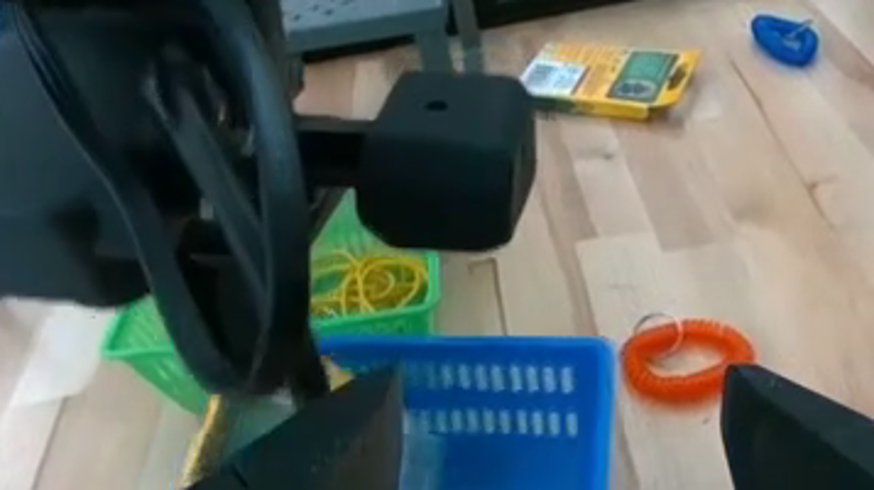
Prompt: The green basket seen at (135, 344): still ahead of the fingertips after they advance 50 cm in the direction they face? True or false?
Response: false

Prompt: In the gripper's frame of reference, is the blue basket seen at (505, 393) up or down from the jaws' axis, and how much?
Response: down 10.7 cm

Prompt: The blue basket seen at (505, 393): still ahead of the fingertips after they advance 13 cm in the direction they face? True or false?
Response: true

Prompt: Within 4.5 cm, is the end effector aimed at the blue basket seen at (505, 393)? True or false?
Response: false

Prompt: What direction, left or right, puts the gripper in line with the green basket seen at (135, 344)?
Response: left

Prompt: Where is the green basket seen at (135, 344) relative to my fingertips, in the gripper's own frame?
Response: left 17.5 cm; down 10.6 cm; forward 22.9 cm

